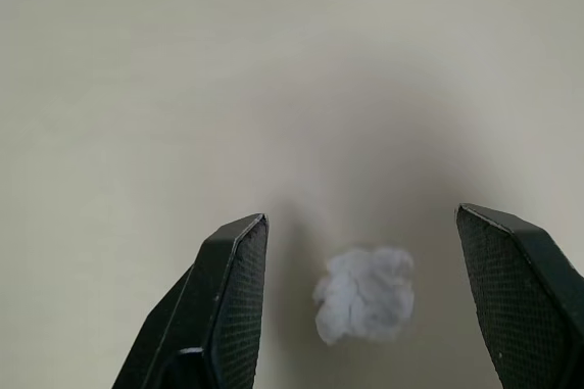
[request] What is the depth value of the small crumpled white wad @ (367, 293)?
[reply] Close to 12.3 centimeters.
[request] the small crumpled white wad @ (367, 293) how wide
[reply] 3.2 centimeters wide.
